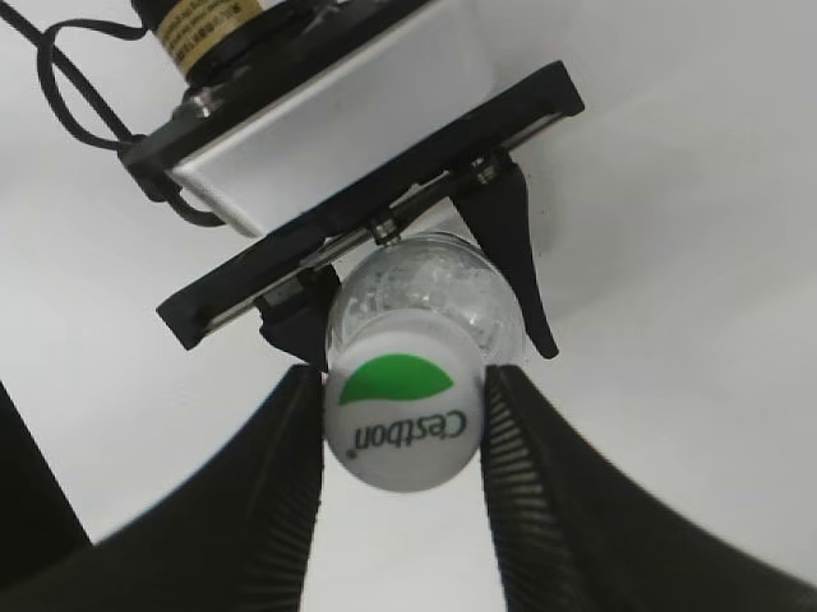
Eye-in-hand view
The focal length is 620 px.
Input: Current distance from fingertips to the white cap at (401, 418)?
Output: Roughly 1.3 centimeters.
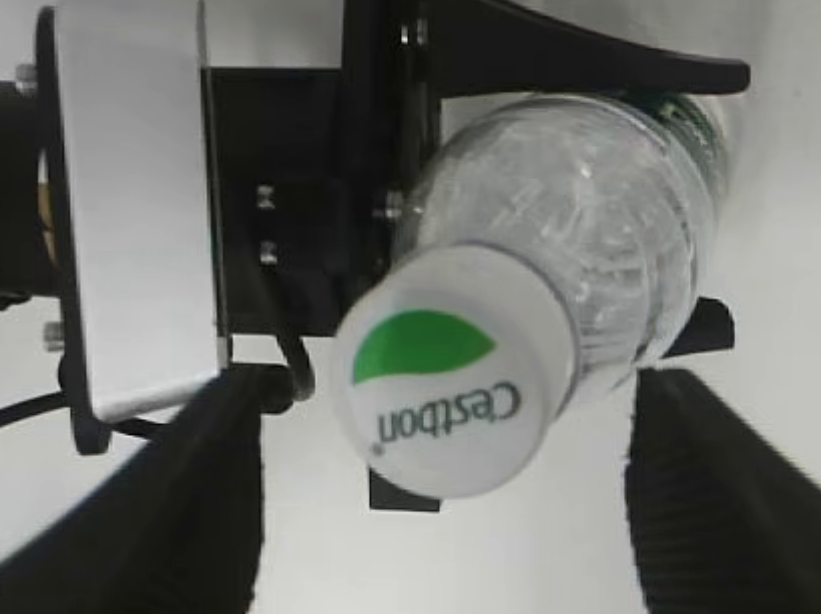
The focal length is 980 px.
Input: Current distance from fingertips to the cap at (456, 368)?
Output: Roughly 0.9 centimeters.
